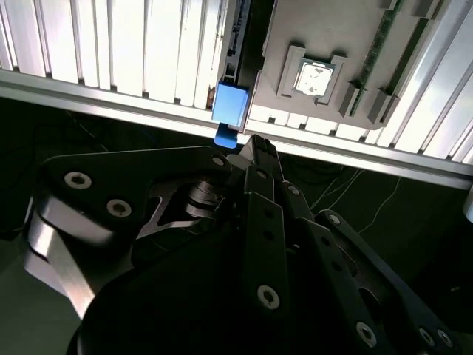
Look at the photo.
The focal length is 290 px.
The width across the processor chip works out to 3.6 cm.
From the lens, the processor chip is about 31.5 cm away.
